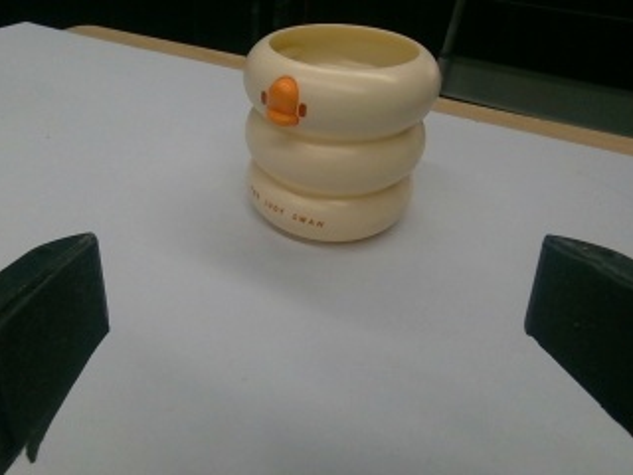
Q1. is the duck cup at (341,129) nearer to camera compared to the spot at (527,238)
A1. yes

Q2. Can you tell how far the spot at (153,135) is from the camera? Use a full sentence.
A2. Along the camera's viewing axis, the spot at (153,135) is 34.4 centimeters out.

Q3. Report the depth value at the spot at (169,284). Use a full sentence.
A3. From the viewpoint of this photo, the spot at (169,284) is 22.0 centimeters away.

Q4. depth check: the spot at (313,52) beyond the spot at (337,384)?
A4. yes

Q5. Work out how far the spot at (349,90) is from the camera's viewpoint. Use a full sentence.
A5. The spot at (349,90) appears at a camera distance of 19.4 centimeters.

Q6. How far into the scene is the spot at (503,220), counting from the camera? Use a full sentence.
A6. The depth at the spot at (503,220) is 28.4 centimeters.

